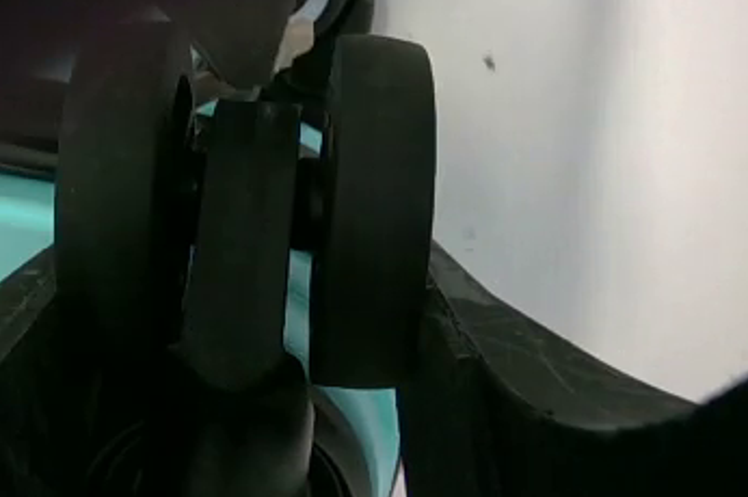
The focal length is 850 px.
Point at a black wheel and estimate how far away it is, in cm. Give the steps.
Position in the image: (379, 160)
Opposite edges: (362, 388), (387, 39)
Span in the image = sqrt((387 - 362)^2 + (388 - 39)^2) = 350 px
Real span: about 5.1 cm
Distance = focal length * real span / span in the image = 850 * 5.1 / 350 = 12.4 cm
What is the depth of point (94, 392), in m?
0.13
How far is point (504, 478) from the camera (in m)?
0.07
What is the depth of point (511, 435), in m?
0.07
